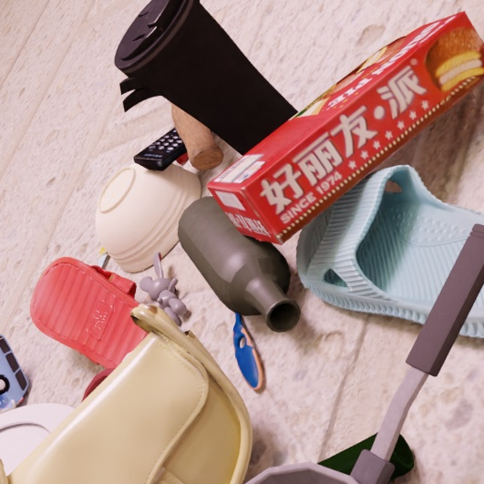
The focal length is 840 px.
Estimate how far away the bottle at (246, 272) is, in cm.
79.1
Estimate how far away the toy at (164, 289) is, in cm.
92.2
